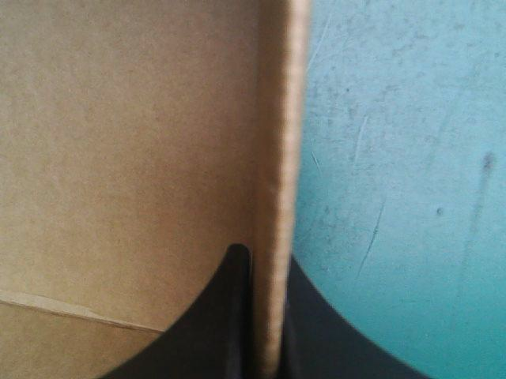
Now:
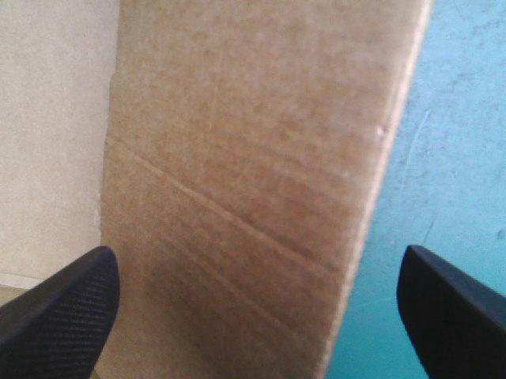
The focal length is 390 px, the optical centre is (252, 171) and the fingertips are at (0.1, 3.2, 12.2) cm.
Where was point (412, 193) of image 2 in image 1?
[363, 182]
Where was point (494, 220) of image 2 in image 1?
[433, 200]
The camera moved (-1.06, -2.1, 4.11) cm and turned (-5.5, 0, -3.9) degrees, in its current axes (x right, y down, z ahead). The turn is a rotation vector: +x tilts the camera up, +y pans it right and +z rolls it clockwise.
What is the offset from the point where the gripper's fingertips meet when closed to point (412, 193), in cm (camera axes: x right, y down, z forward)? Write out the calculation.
In image 1: (363, 182)
Lens distortion: small
Corrected for the turn = (363, 182) rotated by (5.5, 0, 3.9) degrees = (363, 152)
Shift in x = 363 - 412 = -49 px
Pixels from centre = 363 - 252 = 111 px
Depth = (focal length × move right - pixels from centre × move ahead) / shift = (390 × (-1.06) - 111 × 4.11) / (-49) = (-413.4 - 456.21) / (-49) = -869.61 / (-49) = 17.7 cm
Right of the camera = (x - centre x) × depth / focal length = (412 - 252) × 17.7 / 390 = 7.3 cm
Down from the camera = (y - centre y) × depth / focal length = (193 - 171) × 17.7 / 390 = 1.0 cm
From the fingertips = (right, down, depth) - fingertips = (7.3, 1.0, 17.7) - (0.1, 3.2, 12.2) = (7.2, -2.2, 5.5) cm
Between the fingers? no
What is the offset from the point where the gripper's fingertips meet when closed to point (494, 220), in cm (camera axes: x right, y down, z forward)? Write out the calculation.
In image 1: (433, 200)
Lens distortion: small
Corrected for the turn = (433, 200) rotated by (5.5, 0, 3.9) degrees = (431, 175)
Shift in x = 431 - 494 = -63 px
Pixels from centre = 431 - 252 = 179 px
Depth = (focal length × move right - pixels from centre × move ahead) / shift = (390 × (-1.06) - 179 × 4.11) / (-63) = (-413.4 - 735.69) / (-63) = -1149.09 / (-63) = 18.2 cm
Right of the camera ≈ 11.1 cm
Down from the camera ≈ 2.3 cm
From the fingertips = (right, down, depth) - fingertips = (11.1, 2.3, 18.2) - (0.1, 3.2, 12.2) = (11.0, -0.9, 6.0) cm
Between the fingers? no
